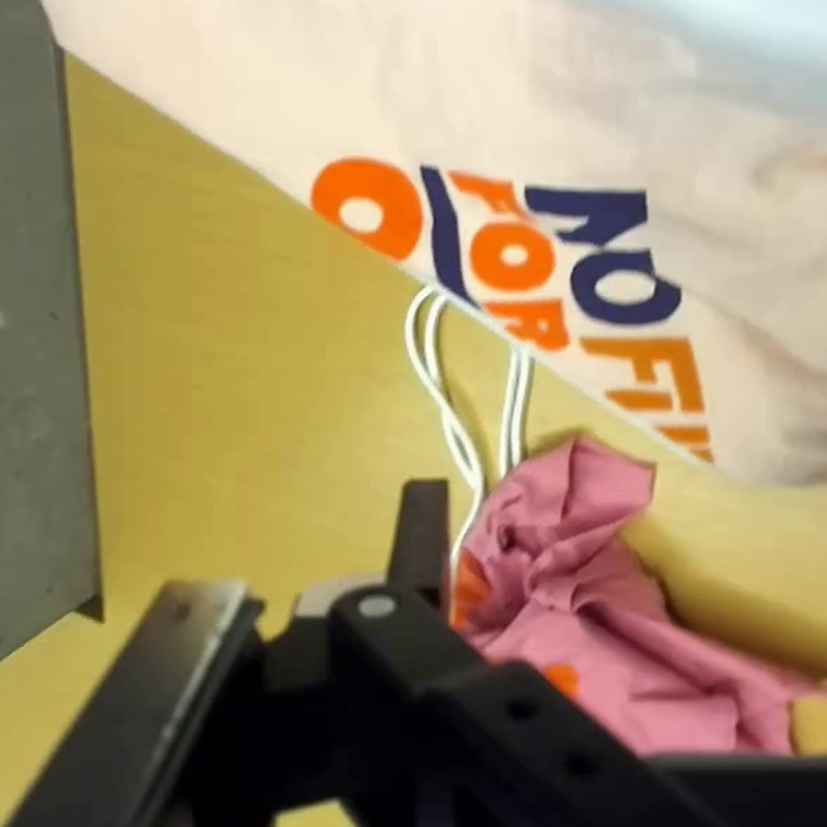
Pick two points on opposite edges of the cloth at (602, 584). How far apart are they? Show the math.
Physical span ≈ 20.7 cm
Endpoints: (483, 508), (790, 703)
Span in pixels = √((790 − 483)² + (703 − 508)²) = 364 px
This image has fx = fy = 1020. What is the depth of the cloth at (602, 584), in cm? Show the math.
Distance = focal length × physical span / span in pixels = 1020 × 20.7 / 364 = 58.0 cm
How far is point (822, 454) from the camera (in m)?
0.363
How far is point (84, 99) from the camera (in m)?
0.678
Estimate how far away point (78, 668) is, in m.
0.929
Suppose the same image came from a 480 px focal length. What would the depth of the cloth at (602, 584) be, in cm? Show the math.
Distance = focal length × physical span / span in pixels = 480 × 20.7 / 364 = 27.3 cm
